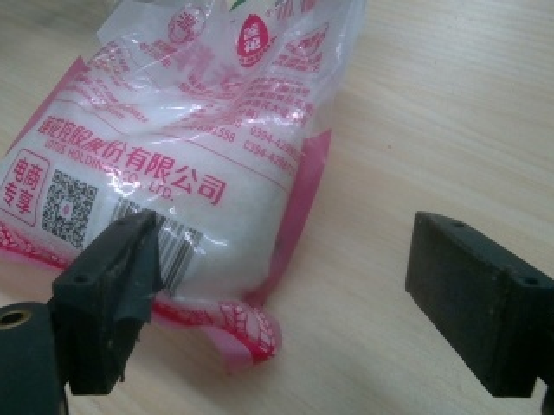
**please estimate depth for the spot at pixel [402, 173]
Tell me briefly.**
Depth: 185 millimeters.

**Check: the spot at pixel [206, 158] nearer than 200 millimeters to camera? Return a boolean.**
true

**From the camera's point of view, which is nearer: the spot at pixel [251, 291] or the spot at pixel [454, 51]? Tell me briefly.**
I'd say the spot at pixel [251, 291].

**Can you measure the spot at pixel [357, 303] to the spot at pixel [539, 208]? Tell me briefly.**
They're about 95 millimeters apart.

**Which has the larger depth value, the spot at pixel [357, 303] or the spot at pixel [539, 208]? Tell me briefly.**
That would be the spot at pixel [539, 208].

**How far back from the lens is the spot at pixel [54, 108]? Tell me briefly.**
The camera is 139 millimeters from the spot at pixel [54, 108].

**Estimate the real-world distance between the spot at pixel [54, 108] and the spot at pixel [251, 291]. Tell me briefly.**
I get 103 millimeters.

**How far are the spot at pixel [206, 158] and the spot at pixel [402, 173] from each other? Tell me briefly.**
They're about 105 millimeters apart.

